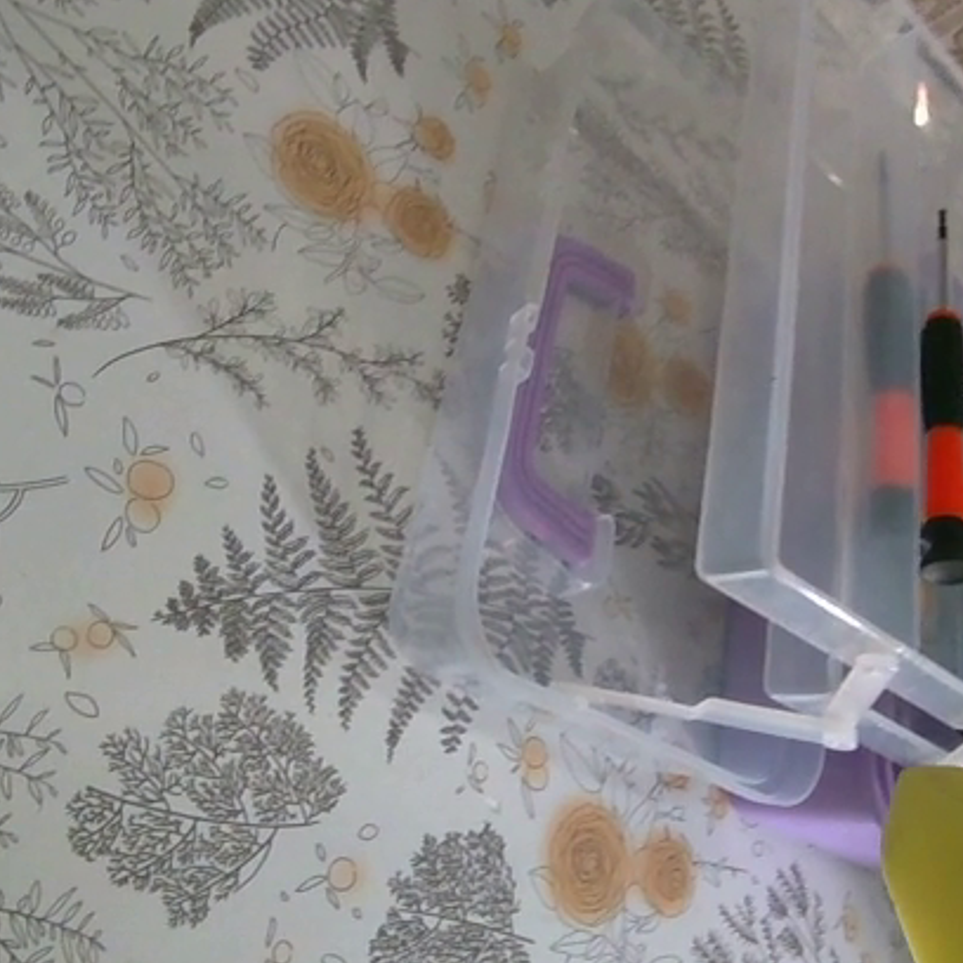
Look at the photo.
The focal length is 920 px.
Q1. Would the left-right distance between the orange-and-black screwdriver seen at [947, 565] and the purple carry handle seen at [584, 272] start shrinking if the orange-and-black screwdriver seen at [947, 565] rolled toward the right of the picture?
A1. no

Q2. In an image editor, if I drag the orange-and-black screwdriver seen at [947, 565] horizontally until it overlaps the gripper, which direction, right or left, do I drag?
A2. left

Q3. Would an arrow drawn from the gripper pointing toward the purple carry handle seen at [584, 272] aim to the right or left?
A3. right

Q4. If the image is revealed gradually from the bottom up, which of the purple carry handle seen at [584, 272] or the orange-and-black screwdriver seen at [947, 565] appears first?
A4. the orange-and-black screwdriver

